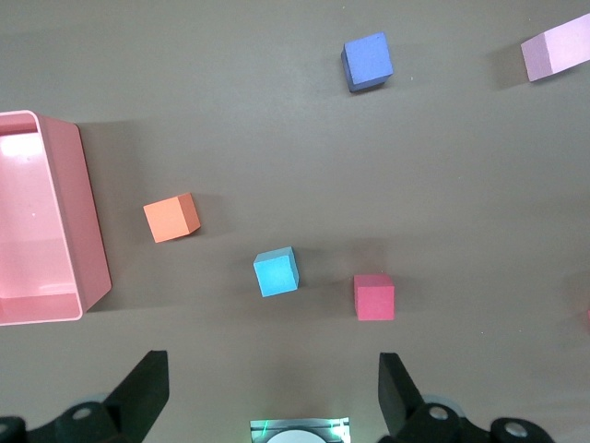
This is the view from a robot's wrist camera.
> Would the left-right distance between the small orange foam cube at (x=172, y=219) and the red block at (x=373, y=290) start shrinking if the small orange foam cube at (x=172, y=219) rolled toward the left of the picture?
No.
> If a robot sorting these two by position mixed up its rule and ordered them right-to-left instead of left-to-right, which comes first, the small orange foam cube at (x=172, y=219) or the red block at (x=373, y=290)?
The red block.
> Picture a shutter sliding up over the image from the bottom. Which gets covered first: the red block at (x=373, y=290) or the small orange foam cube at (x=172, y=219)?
The red block.
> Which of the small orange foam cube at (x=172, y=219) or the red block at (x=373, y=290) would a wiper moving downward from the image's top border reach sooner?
The small orange foam cube.
